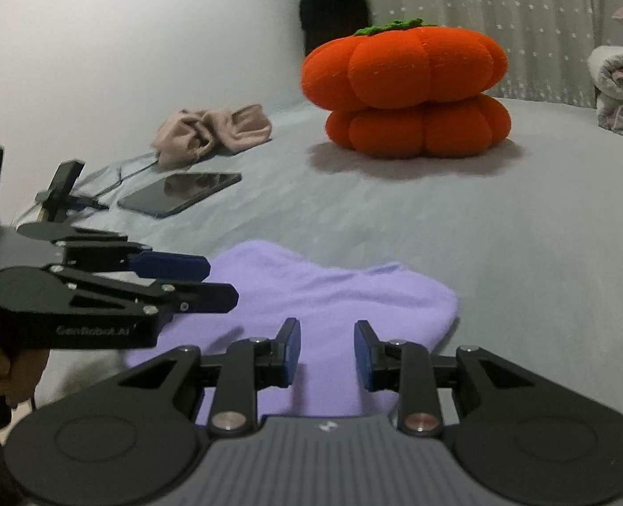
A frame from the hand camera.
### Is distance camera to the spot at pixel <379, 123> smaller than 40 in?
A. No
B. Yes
B

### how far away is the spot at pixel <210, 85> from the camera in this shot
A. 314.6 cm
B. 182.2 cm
B

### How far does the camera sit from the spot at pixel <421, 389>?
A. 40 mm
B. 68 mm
B

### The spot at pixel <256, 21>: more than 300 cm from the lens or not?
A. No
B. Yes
A

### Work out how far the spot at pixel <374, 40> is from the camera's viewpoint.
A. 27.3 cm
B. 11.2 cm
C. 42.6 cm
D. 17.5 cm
C

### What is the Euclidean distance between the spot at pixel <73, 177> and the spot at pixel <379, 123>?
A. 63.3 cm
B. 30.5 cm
A

